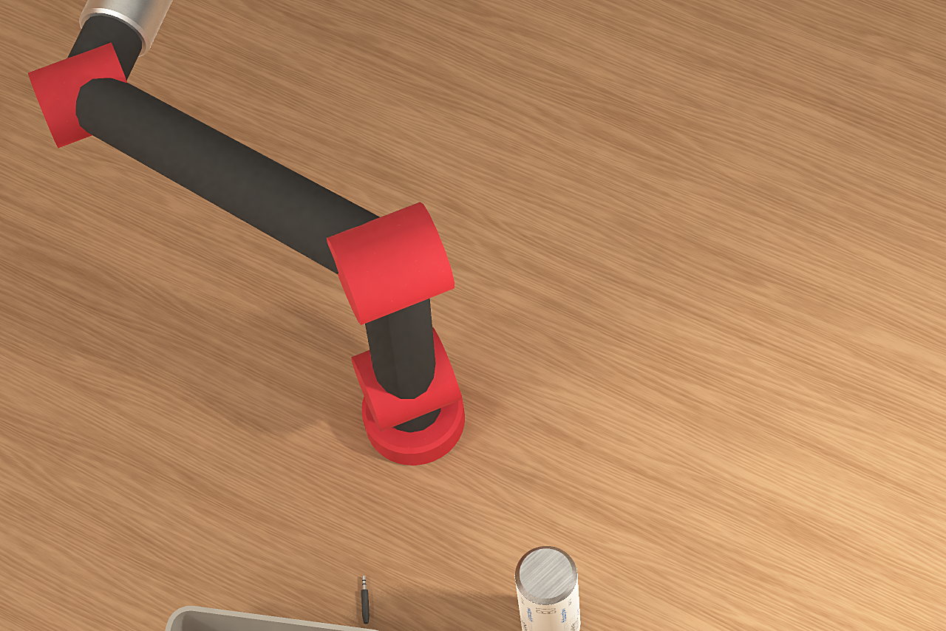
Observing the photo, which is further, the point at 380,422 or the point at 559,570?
the point at 380,422

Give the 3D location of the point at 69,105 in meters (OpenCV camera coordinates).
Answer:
(-0.357, -0.186, 1.827)

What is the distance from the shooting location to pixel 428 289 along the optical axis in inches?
63.05

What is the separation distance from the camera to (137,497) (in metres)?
1.953

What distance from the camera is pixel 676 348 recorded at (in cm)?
198.8

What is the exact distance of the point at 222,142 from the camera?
68.08 inches

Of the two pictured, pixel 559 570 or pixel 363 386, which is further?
pixel 363 386

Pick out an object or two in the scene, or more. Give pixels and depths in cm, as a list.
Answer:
- can (548,590): 174.1 cm

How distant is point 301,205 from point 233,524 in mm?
411

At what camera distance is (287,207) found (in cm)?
165.6

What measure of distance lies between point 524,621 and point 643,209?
46.7cm

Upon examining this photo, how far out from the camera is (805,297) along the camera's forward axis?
2.004 meters

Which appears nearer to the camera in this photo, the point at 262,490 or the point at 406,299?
the point at 406,299

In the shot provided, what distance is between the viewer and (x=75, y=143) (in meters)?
2.143

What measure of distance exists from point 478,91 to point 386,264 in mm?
595

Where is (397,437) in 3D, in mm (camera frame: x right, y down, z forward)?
(-70, 114, 1925)

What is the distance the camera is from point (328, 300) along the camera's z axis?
2038 mm

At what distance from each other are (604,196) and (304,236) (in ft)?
1.665
